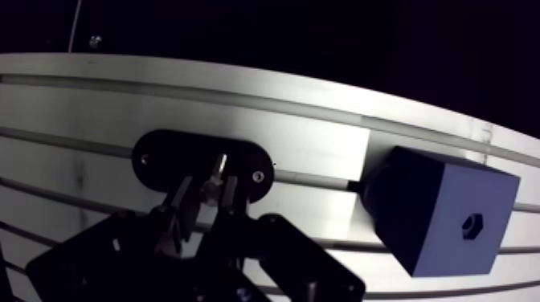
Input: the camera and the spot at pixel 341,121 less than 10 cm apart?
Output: no
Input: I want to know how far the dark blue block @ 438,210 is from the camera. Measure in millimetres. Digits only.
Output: 160
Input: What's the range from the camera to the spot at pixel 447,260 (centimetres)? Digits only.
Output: 16.6
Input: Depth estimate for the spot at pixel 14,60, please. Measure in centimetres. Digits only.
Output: 19.9
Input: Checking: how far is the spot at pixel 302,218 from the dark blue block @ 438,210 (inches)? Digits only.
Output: 4.1
